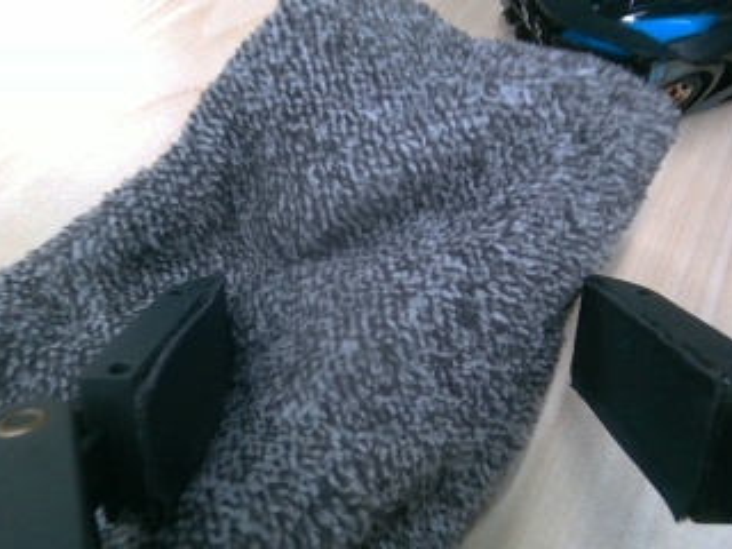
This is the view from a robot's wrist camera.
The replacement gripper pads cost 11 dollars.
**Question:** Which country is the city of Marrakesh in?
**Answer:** Marrakesh is in Morocco.

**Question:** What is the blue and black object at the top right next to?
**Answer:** A grey cloth

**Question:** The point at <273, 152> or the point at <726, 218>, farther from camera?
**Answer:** The point at <726, 218>.

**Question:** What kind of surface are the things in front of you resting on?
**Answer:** They are resting on a light, wood-grained surface.

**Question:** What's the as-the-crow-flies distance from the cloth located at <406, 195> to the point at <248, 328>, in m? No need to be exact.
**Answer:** 0.04 m.

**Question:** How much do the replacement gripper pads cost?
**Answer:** The replacement gripper pads cost 11 dollars.

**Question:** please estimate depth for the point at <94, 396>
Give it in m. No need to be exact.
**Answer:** 0.06 m.

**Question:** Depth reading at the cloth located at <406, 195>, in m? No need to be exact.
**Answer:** 0.09 m.

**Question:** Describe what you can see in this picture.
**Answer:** A fuzzy dark grey cloth lies crumpled between two black gripper fingers on a pale wooden surface, with part of a blue and black toy car behind it.

